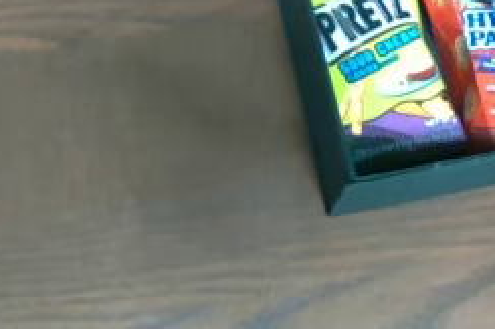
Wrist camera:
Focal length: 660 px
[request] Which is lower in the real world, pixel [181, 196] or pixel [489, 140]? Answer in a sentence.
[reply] It's pixel [181, 196].
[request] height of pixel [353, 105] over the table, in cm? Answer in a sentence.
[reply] Its height is 3.3 cm.
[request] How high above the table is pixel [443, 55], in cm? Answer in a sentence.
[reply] Its height is 3.2 cm.
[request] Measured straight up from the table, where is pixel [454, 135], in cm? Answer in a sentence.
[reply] It's 3.3 cm up.
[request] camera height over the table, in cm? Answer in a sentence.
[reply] It's 39.1 cm up.
